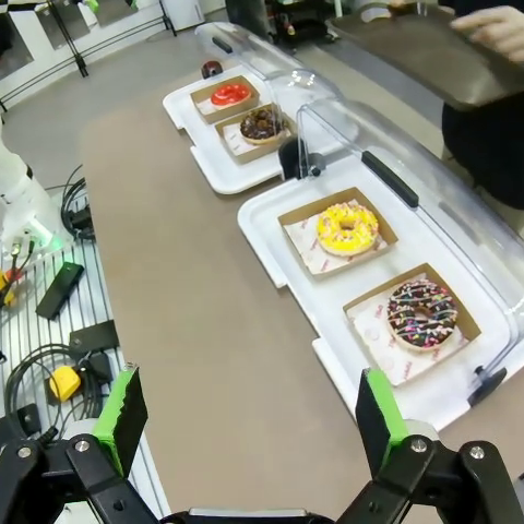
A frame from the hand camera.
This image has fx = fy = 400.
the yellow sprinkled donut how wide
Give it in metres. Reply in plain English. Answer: Measured across, the yellow sprinkled donut comes to 0.09 meters.
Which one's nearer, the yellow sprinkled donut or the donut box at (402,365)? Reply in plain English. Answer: When the yellow sprinkled donut and the donut box at (402,365) are compared by distance to the camera, the closer is the donut box.
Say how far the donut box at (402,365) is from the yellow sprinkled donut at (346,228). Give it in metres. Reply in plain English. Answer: The Euclidean distance from the donut box at (402,365) to the yellow sprinkled donut at (346,228) measures 0.23 meters.
